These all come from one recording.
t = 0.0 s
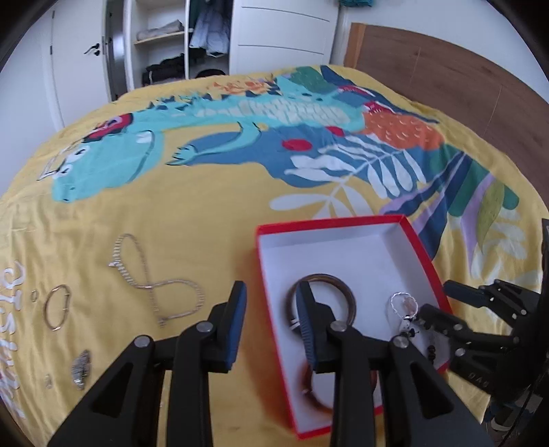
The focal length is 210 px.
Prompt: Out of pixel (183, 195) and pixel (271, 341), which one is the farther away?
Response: pixel (183, 195)

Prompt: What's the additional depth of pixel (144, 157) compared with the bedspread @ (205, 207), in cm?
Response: 7.4

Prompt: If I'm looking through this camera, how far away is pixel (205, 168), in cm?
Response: 32.5

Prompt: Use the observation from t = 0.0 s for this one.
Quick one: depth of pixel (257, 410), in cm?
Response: 13.3

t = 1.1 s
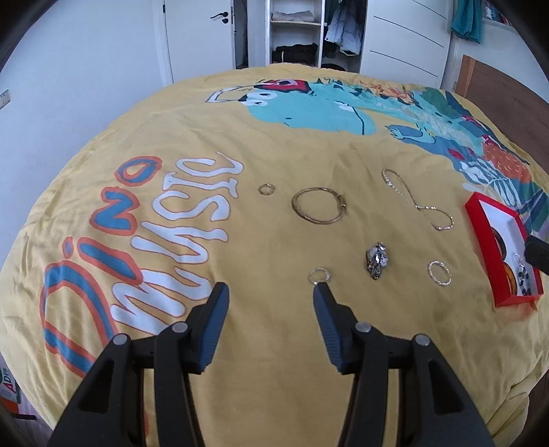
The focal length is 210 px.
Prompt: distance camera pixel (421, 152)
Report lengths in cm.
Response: 35.9

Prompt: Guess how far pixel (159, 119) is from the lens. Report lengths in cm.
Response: 44.1

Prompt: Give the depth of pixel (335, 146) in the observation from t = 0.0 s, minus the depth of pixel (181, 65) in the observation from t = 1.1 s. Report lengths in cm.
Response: -103.9

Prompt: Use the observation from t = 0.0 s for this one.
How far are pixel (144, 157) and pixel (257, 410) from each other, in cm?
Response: 44.1

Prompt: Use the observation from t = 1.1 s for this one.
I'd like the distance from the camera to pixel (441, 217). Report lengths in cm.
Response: 25.3

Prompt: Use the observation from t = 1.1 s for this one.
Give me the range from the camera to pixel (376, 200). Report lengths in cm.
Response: 26.8

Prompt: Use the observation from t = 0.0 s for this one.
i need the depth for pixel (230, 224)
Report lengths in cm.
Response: 25.7

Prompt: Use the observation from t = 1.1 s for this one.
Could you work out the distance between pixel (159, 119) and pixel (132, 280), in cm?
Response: 46.0

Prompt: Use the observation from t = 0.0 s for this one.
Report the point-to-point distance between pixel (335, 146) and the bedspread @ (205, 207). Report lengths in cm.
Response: 29.5

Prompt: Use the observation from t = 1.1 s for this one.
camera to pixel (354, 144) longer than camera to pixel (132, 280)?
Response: yes

